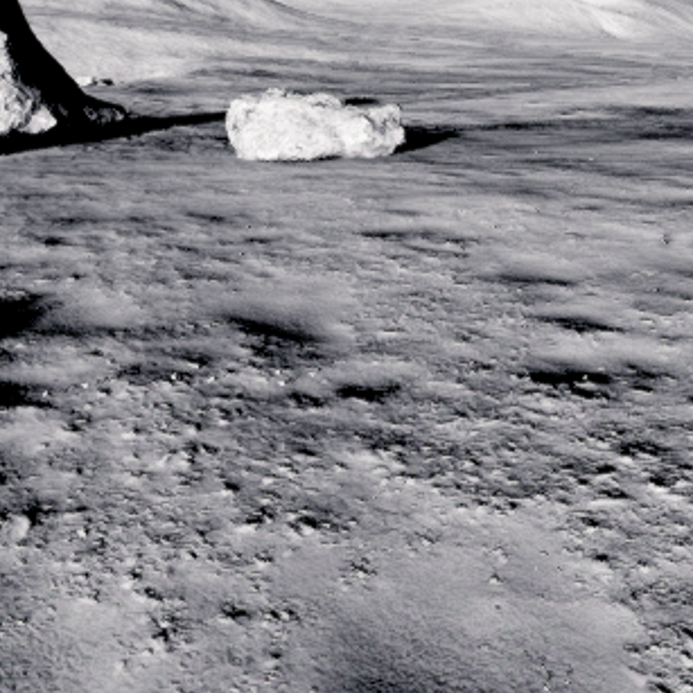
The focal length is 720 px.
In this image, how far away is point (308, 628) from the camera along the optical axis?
2.73 metres

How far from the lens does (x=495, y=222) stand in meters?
8.85

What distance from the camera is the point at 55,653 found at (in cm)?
266

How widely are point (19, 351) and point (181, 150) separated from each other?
1229 cm

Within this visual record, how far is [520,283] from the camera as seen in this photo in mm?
6712

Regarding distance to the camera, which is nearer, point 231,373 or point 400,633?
point 400,633

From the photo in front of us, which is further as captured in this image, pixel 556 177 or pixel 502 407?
pixel 556 177

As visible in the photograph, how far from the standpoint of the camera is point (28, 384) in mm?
4936

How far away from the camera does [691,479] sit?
362cm

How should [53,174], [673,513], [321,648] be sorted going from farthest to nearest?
[53,174] → [673,513] → [321,648]

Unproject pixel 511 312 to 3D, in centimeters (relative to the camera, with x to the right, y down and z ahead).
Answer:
(137, -25, 601)

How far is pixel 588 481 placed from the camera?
11.9 feet

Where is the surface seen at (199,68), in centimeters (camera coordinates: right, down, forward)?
(-1433, -2692, 7750)

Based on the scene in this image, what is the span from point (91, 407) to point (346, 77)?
74.1 meters

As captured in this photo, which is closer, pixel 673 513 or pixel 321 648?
pixel 321 648

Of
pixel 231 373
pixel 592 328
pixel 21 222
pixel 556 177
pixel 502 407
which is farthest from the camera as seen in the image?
pixel 556 177

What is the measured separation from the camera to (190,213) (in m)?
9.86

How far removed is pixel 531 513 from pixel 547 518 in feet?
0.26

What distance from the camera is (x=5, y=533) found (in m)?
3.37

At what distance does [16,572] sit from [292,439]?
1598 millimetres

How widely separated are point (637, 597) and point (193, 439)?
100 inches

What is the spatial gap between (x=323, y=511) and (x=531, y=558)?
102 centimetres

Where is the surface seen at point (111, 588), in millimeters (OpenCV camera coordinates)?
(-988, 1030, 2995)
